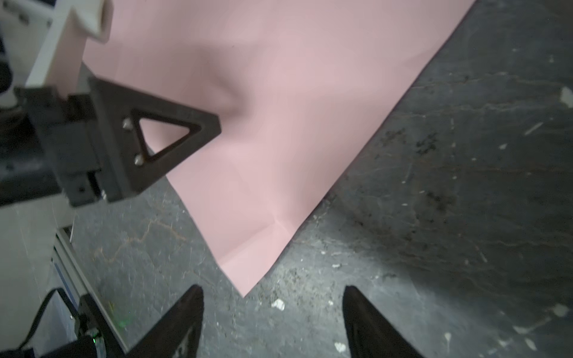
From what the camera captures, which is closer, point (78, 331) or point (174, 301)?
point (174, 301)

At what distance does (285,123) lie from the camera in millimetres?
173

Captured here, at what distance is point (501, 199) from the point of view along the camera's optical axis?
0.370ft

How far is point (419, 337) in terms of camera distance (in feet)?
0.409

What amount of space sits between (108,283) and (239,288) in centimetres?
28.1

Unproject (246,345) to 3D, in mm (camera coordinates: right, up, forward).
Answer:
(-37, -142, 181)

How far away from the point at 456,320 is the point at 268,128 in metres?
0.172

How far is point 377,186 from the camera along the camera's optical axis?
139mm

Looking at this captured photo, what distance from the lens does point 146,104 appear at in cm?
12.4

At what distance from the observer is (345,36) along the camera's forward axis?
6.02 inches

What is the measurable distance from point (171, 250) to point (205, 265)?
0.204 ft

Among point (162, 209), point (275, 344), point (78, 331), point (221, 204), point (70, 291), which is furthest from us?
point (70, 291)

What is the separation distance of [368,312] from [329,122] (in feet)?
0.387

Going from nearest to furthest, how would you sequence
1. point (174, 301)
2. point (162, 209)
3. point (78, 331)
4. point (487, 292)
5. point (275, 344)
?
point (487, 292)
point (275, 344)
point (174, 301)
point (162, 209)
point (78, 331)

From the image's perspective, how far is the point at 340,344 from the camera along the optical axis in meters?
0.145

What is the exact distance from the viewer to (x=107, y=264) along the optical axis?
1.029ft

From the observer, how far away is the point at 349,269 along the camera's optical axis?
14.4cm

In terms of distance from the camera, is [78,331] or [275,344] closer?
[275,344]

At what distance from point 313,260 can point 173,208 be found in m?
0.181

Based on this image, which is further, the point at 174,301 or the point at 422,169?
the point at 174,301

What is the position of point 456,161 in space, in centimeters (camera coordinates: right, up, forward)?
(9.7, 0.9, 12.2)

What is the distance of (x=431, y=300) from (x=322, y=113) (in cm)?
13.2

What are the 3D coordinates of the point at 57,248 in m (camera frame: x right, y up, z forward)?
(-0.530, -0.151, 0.430)
